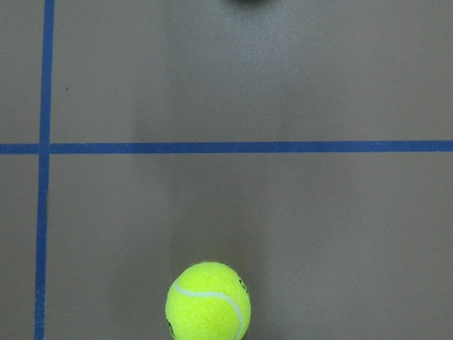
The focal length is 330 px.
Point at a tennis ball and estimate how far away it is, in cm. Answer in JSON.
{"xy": [208, 301], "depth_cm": 24.1}
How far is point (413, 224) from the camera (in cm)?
29.7
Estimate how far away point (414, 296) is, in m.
0.30
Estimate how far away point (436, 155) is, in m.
0.30
